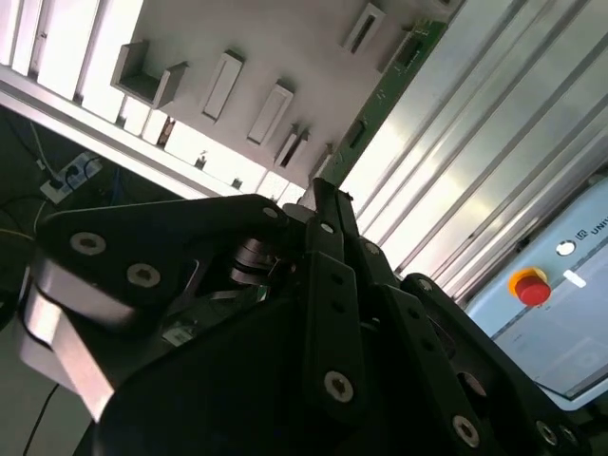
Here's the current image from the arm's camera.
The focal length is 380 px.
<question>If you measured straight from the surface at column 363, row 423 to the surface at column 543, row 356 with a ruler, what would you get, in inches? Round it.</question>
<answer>19 in</answer>
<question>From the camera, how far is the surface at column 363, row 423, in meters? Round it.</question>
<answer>0.06 m</answer>
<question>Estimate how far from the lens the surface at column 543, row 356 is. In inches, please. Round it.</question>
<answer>17 in</answer>
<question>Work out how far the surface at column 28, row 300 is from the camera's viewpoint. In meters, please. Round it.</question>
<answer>0.08 m</answer>
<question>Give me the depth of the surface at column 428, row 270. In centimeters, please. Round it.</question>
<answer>42 cm</answer>
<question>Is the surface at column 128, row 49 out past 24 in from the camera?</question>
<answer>no</answer>
